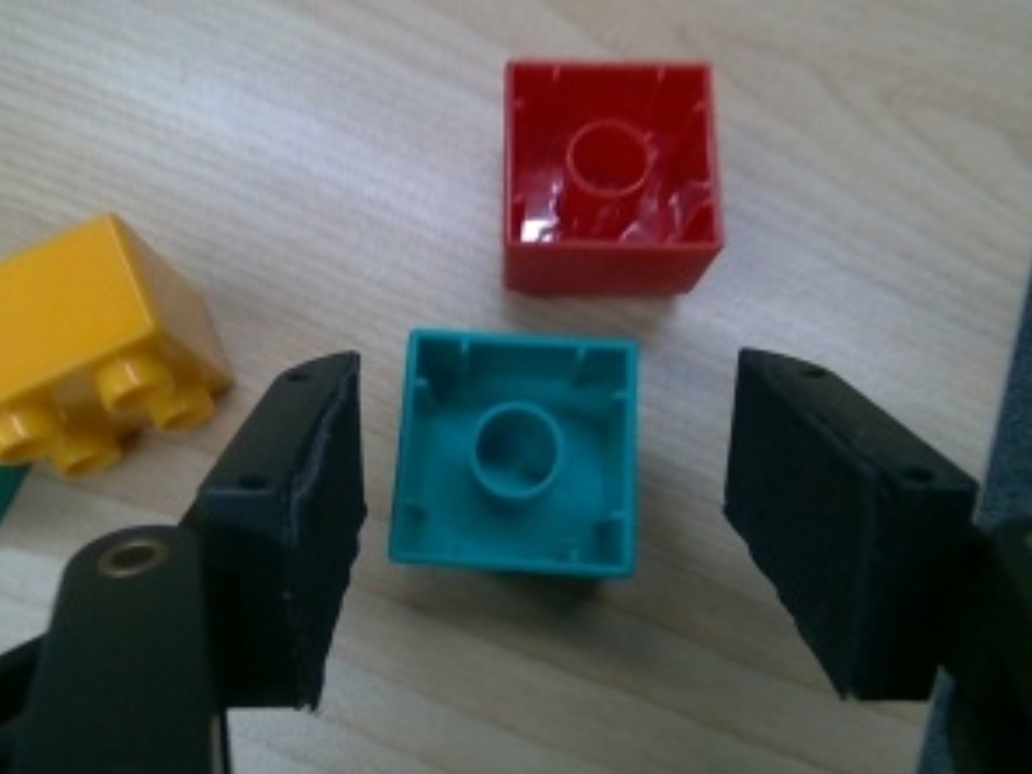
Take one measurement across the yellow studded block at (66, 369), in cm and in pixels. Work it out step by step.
Real size ≈ 3.4 cm
Edge pixels: (16, 254), (108, 463)
Apparent size = √((108 − 16)² + (463 − 254)²) = 228 px
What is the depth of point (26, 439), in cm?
9.8
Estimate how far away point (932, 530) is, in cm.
6.4
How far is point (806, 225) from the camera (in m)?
0.133
